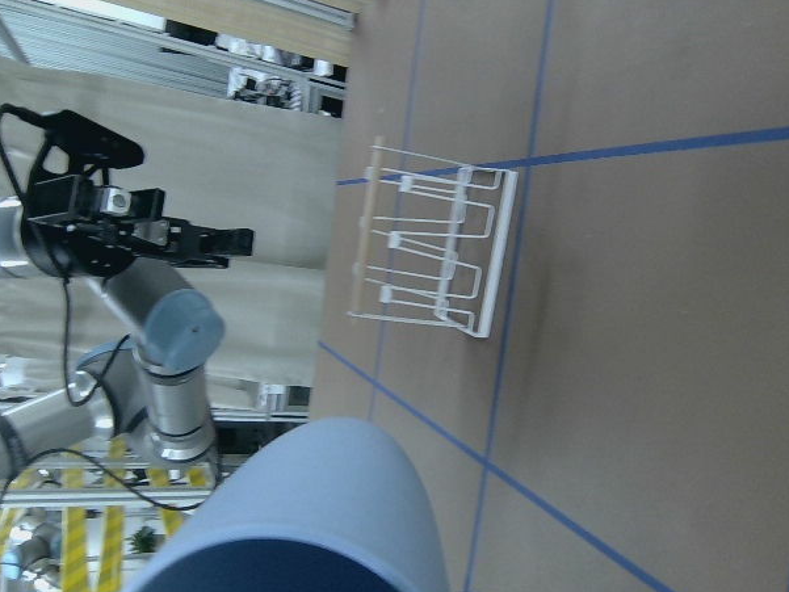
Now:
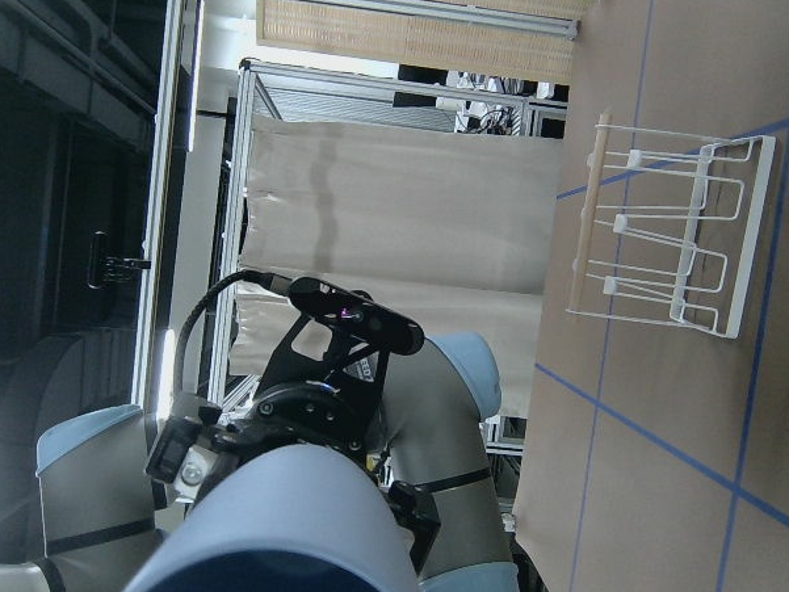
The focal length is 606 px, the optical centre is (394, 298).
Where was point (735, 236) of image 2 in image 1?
[486, 251]
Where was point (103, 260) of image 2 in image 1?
out of view
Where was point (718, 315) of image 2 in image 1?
[473, 317]
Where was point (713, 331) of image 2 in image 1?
[469, 330]
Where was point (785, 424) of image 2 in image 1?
[521, 412]
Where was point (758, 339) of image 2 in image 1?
[502, 340]
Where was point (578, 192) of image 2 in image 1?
[357, 183]
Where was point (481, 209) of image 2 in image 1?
[261, 183]
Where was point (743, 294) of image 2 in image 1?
[492, 302]
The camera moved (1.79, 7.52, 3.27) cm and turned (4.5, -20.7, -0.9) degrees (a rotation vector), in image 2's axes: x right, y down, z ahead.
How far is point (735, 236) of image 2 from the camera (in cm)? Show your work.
Same point in image 1: (486, 251)
Lens distortion: small
With the camera's turn undone = (486, 251) rotated by (-4.5, 20.7, 0.9) degrees = (734, 300)
Disparity in y = 300 - 236 = 64 px
Pixels from centre = 300 - 298 = 2 px
Depth = (focal length × move down - pixels from centre × move ahead) / disparity = (606 × 7.52 - 2 × 3.27) / 64 = (4557.12 - 6.54) / 64 = 4550.58 / 64 = 71.1 cm
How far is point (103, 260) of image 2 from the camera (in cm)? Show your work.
Same point in image 1: out of view, so can't triangulate
Estimated depth ≈ 140.9 cm
